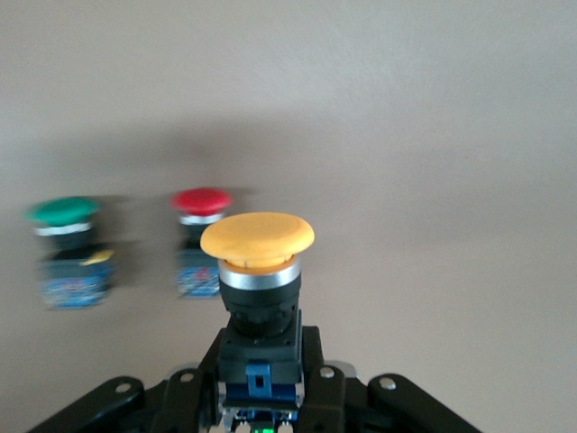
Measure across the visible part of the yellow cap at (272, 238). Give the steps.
True span ~ 4.0 cm
Endpoints: (201, 244), (314, 236)
Span in the image = sqrt((314 - 201)**2 + (244 - 236)**2) = 113 px
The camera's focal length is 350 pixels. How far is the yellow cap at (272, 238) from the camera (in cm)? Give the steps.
Depth = focal length * true span / span in the image = 350 * 4.0 / 113 = 12.4 cm
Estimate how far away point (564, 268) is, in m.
0.32
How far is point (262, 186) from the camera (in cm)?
27.5
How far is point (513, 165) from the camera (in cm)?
28.4
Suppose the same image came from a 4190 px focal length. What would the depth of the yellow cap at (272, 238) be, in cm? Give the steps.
Depth = focal length * true span / span in the image = 4190 * 4.0 / 113 = 148.3 cm
